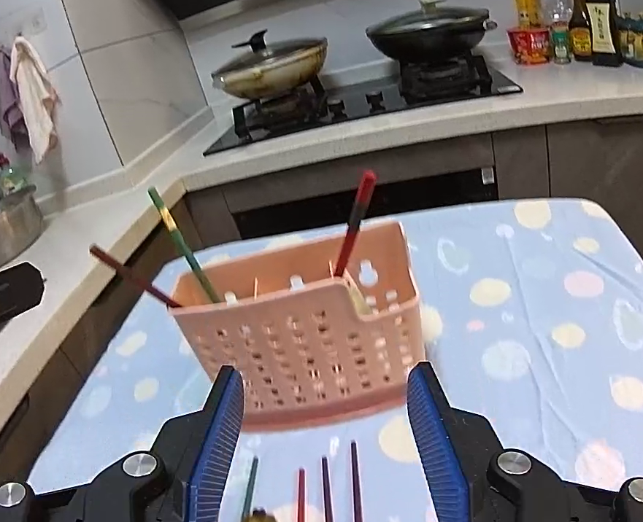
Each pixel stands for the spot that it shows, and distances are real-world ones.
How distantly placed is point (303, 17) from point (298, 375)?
4.155 ft

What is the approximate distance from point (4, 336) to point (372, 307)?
0.554 metres

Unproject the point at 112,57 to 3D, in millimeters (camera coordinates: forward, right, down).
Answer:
(970, -525, -512)

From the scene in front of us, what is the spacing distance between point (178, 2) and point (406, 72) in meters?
0.745

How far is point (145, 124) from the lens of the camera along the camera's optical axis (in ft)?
3.608

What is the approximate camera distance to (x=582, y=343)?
37.1 cm

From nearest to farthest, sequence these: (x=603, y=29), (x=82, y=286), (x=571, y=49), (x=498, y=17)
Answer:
1. (x=82, y=286)
2. (x=603, y=29)
3. (x=571, y=49)
4. (x=498, y=17)

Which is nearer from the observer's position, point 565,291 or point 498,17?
point 565,291

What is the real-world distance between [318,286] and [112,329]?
1.787ft

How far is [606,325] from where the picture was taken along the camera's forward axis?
0.378 metres

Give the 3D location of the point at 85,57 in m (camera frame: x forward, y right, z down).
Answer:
(0.867, -0.546, -0.470)

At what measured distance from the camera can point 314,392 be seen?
36.7cm

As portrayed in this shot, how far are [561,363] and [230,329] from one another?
0.289 metres

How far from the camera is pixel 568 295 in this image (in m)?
0.430

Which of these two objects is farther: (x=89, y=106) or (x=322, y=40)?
(x=322, y=40)

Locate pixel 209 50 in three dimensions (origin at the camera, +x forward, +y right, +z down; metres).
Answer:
(1.375, -0.378, -0.708)

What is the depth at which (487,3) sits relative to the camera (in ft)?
3.849

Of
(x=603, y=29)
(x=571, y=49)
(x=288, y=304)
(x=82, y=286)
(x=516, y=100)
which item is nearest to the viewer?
(x=288, y=304)

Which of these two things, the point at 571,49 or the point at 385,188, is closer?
the point at 385,188

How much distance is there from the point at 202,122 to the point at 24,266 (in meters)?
1.348

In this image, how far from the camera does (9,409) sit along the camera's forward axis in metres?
0.457

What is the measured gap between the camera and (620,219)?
2.929 feet

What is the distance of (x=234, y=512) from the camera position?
0.321 metres
